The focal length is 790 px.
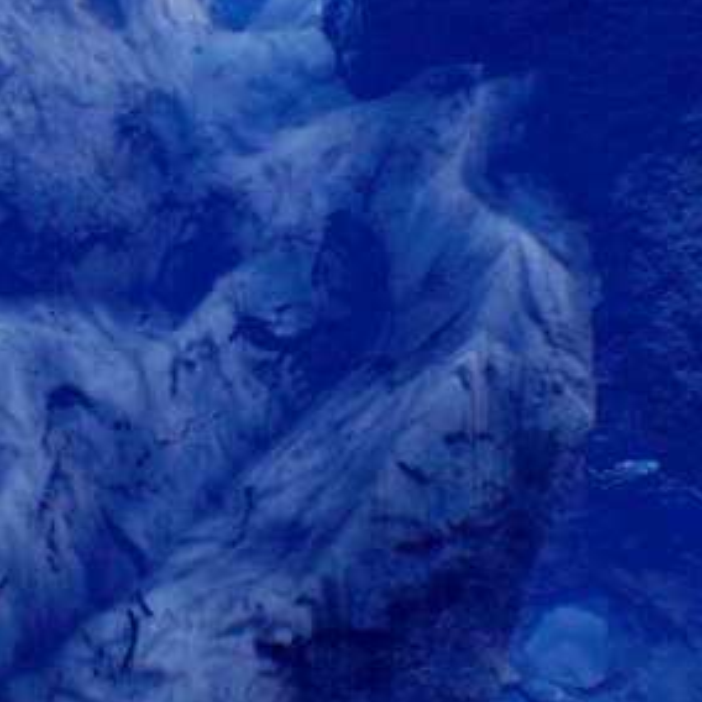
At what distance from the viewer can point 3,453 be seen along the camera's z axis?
502cm

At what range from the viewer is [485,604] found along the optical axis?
5.09m

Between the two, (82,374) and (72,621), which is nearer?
(72,621)

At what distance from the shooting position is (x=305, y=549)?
4655mm

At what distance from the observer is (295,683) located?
4421mm

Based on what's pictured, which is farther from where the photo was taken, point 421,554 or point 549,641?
point 549,641

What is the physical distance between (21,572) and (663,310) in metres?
4.55

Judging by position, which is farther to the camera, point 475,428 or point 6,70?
point 6,70

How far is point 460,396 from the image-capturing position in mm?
4686

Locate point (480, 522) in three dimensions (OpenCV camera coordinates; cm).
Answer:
(69, 98, 486)

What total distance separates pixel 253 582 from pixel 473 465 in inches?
56.1

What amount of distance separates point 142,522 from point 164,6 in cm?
475

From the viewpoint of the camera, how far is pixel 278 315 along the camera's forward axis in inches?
251

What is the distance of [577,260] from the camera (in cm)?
602

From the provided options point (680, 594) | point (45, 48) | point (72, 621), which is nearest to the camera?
point (72, 621)

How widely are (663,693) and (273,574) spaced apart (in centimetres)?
383

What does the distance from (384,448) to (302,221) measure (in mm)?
2425

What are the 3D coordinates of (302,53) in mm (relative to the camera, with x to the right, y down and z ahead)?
(-494, -2835, 7433)

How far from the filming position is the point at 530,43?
18.9 feet

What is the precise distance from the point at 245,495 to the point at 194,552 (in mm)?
589

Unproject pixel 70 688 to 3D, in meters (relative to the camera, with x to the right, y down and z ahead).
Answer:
(-1.69, 2.01, 4.58)

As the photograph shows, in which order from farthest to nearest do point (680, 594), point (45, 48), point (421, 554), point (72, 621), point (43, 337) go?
point (680, 594), point (45, 48), point (43, 337), point (72, 621), point (421, 554)

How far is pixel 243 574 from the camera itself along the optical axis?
4.72m
